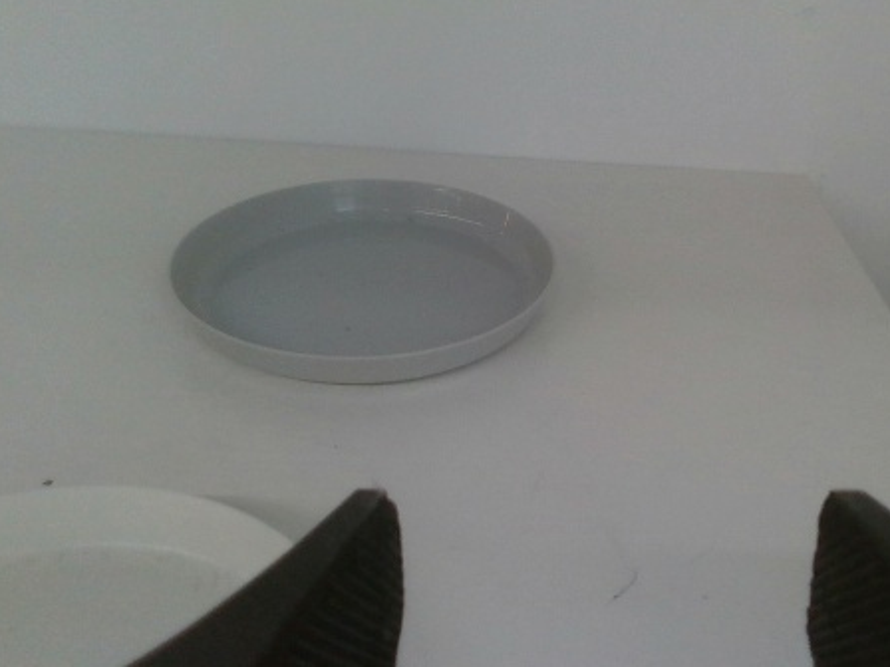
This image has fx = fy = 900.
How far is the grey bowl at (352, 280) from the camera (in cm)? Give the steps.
Real span ≈ 18.6 cm
Edge pixels: (171, 281), (547, 281)
Span in the image = 547 - 171 = 376 px
Depth = focal length * real span / span in the image = 900 * 18.6 / 376 = 44.5 cm
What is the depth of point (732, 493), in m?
0.35
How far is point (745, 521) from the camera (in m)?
0.33
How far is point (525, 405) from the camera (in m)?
0.39
